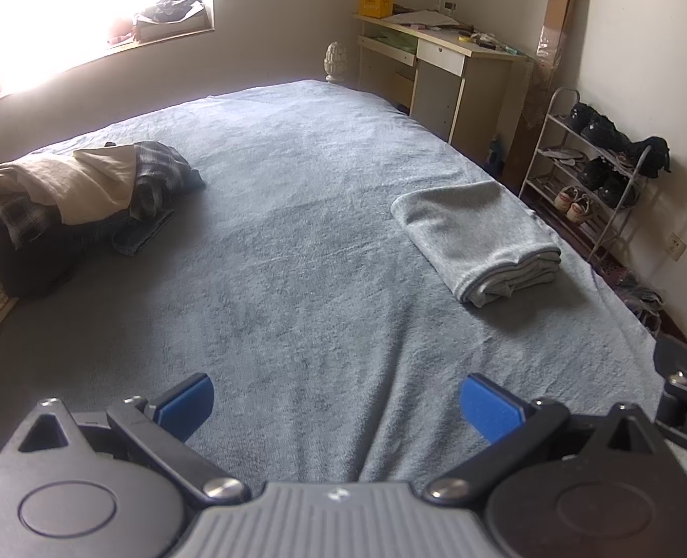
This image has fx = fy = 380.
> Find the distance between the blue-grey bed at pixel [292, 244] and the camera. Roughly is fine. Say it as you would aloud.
Sixty-five centimetres.
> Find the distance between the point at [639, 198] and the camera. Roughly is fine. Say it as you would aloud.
One hundred twenty-five centimetres.
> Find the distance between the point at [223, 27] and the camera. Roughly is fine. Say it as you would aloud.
One hundred fifty-three centimetres.
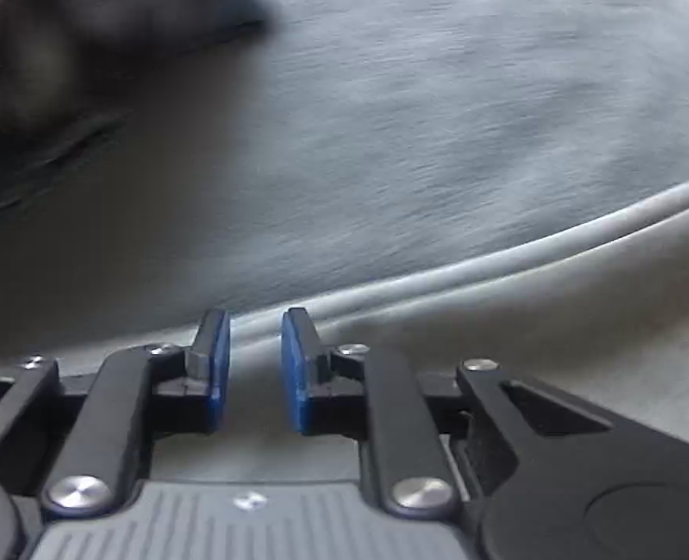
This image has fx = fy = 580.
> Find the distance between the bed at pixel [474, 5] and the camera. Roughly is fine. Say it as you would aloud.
Twenty-nine centimetres.
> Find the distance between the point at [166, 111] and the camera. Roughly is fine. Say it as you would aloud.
Twenty-five centimetres.
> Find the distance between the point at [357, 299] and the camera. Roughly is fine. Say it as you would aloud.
Nineteen centimetres.
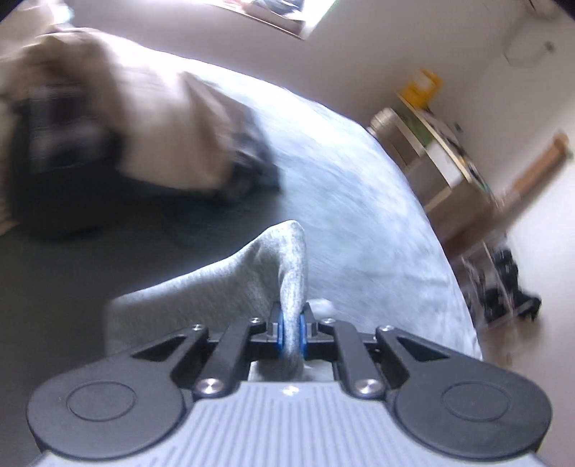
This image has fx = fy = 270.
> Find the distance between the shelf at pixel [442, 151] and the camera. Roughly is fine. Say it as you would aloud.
One hundred twenty-two centimetres.
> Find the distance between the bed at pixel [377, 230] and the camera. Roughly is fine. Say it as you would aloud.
Sixty centimetres.
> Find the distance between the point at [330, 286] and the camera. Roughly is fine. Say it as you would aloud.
Forty-two centimetres.
